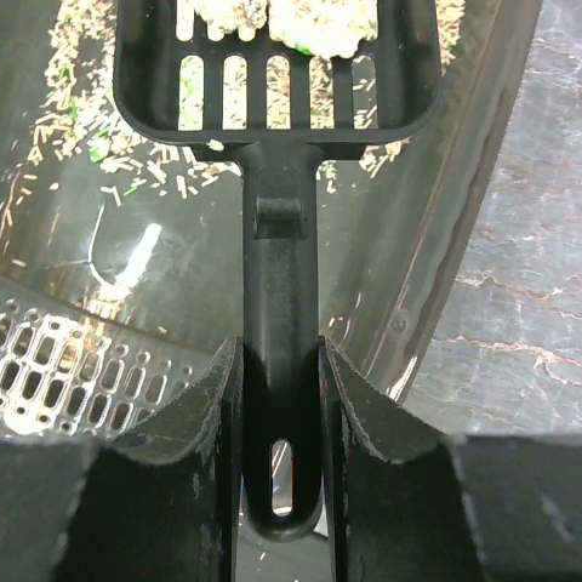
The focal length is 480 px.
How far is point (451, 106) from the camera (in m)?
0.28
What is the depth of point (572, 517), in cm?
3.1
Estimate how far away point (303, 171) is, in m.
0.14
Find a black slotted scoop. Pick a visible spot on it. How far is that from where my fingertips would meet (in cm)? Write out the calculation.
Where the fingertips would meet: at (281, 349), depth ≈ 14.9 cm
Black slotted scoop: at (279, 160), depth ≈ 14.0 cm
Forward = object depth − fingertip depth = 14.0 − 14.9 = -0.9 cm
Right of the fingertips ≈ -0.1 cm
Down from the fingertips ≈ -5.7 cm
Total distance = √(forward² + right² + down²) = √((-0.9)² + (-0.1)² + (-5.7)²) = 5.8 cm
